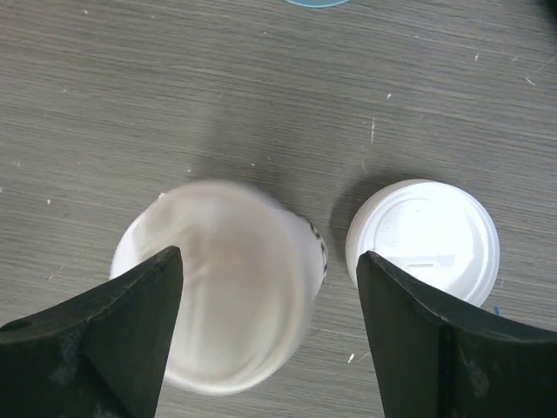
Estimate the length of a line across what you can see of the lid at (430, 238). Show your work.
True size: about 9.1 cm
Endpoints: (352, 226), (499, 250)
Size in pixels = sqrt((499 - 352)^2 + (250 - 226)^2) = 149 px
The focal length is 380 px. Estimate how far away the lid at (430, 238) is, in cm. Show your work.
Depth = focal length * true size / size in pixels = 380 * 9.1 / 149 = 23.2 cm
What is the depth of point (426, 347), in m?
0.083
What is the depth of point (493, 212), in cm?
26.9
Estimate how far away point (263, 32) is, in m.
0.248
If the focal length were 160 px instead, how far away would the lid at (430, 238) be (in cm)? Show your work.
Depth = focal length * true size / size in pixels = 160 * 9.1 / 149 = 9.8 cm
